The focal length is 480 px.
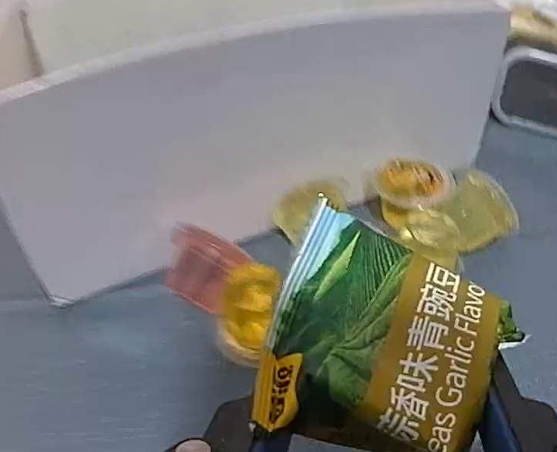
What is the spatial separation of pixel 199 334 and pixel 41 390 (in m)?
0.087

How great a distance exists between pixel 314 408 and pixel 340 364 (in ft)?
0.037

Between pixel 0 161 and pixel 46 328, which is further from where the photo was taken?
pixel 46 328

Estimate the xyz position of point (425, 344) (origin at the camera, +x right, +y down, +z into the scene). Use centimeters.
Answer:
(3.4, 2.8, 10.4)

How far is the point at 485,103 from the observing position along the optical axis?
0.274m

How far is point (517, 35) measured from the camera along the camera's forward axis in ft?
1.111

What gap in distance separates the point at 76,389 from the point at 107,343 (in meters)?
0.029

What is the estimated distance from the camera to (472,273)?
0.242 m

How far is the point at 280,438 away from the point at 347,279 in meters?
0.042

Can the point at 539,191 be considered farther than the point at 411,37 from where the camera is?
Yes

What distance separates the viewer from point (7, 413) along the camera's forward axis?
19.3cm

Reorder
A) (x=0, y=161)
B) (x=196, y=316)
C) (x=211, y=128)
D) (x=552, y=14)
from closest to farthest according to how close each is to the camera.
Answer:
(x=0, y=161) < (x=211, y=128) < (x=196, y=316) < (x=552, y=14)

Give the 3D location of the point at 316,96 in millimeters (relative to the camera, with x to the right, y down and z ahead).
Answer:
(17, -62, 222)

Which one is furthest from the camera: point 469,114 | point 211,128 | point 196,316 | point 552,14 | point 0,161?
point 552,14

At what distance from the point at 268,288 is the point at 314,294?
0.097m

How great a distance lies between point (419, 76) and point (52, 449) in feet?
0.852

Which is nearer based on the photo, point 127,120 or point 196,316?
point 127,120

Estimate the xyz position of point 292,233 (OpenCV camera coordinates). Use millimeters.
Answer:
(8, 4, 252)

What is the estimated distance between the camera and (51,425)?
189mm

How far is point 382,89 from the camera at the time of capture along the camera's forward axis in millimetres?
235

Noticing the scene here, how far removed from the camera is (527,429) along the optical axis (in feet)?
0.256

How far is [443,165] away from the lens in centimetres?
29.7

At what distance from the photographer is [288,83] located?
0.694 feet
